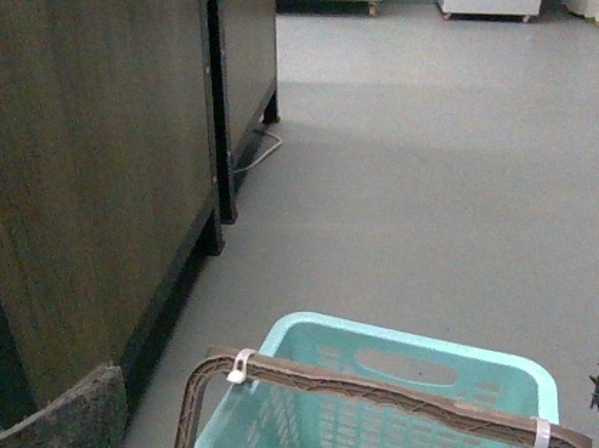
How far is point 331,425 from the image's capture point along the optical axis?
0.630m

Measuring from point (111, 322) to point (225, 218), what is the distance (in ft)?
1.938

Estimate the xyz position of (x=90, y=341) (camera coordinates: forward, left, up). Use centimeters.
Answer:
(57.5, 21.2, -12.0)

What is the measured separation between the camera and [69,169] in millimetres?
525

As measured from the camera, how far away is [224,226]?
1.192m

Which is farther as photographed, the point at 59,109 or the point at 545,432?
the point at 59,109

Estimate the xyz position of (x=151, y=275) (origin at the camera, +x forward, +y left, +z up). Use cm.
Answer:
(75.1, 19.5, -6.8)

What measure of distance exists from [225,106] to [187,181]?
260 mm

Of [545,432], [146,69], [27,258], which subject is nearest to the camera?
[545,432]

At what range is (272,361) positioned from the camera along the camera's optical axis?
1.298 ft

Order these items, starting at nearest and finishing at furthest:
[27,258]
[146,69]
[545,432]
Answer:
[545,432], [27,258], [146,69]

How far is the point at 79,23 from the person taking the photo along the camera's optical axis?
1.749 ft

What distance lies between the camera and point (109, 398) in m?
0.086

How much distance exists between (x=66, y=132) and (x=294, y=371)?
0.998 ft

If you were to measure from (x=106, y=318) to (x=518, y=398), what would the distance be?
43.2cm

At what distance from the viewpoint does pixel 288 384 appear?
393mm

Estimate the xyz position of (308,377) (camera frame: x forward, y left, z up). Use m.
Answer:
(0.386, -0.006, -0.105)

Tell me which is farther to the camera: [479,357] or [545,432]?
[479,357]

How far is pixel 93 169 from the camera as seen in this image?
57.2 cm

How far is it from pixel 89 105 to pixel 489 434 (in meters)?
0.458

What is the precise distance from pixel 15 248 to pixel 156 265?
1.097 ft

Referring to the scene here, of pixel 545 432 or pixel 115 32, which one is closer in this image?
pixel 545 432

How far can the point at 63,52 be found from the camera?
507mm
